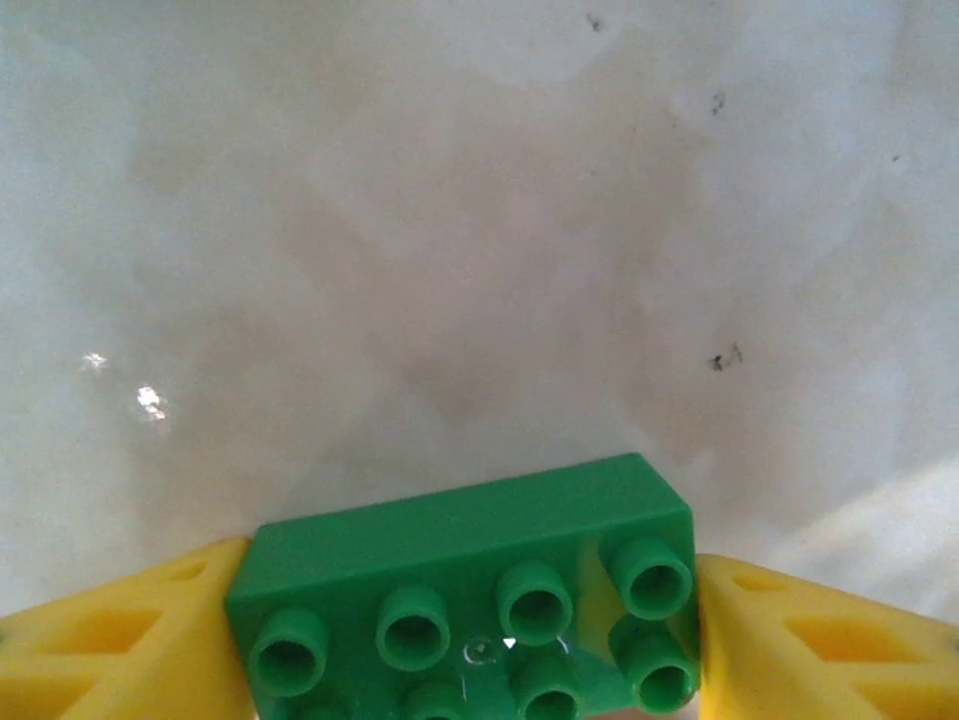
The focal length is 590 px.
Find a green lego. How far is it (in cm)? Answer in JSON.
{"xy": [531, 596], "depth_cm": 8.1}
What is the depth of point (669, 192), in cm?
8.7
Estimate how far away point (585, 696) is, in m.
0.086
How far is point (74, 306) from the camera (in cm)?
8.2
